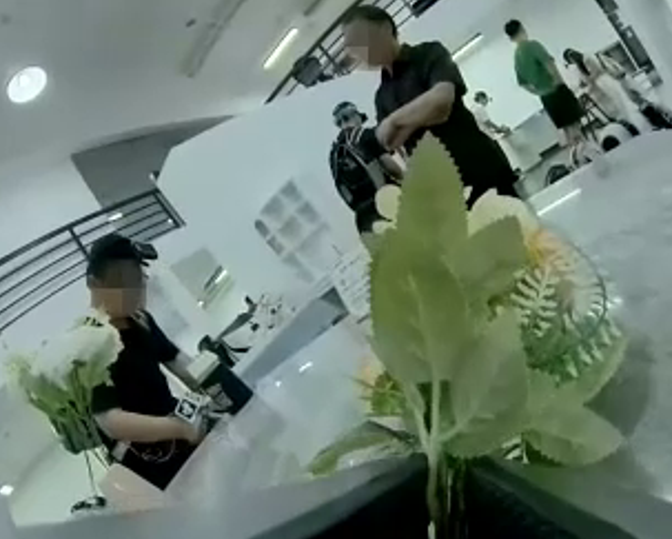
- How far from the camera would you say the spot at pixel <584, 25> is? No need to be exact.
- 3.3 metres
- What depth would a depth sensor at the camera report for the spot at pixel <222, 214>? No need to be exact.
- 4.6 metres
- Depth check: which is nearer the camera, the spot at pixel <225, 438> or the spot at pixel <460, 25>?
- the spot at pixel <225, 438>
